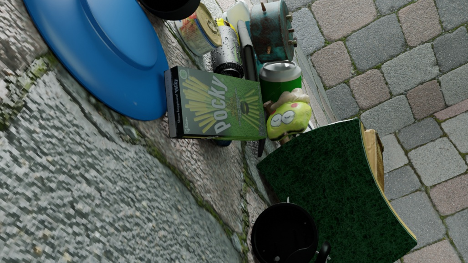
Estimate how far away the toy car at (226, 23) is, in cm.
92.0
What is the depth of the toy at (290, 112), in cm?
75.6
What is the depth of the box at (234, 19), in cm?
100.8
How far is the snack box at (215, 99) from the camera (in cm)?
53.3
